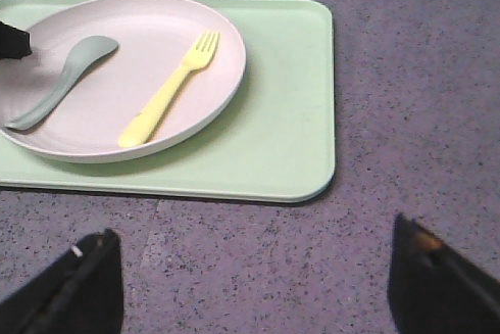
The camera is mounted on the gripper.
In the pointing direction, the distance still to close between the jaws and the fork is 36.7 cm.
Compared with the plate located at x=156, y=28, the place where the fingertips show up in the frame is lower.
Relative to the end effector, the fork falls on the left.
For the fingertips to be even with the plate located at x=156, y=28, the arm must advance 41.7 cm.
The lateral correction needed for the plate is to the left.
